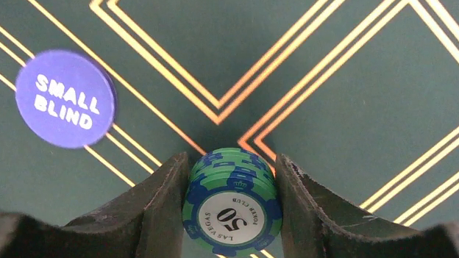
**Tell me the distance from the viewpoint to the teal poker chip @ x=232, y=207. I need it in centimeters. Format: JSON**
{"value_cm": 12.3}

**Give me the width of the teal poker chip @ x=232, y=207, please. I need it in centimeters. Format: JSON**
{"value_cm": 2.6}

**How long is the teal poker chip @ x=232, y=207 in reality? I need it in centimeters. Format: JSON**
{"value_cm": 4.4}

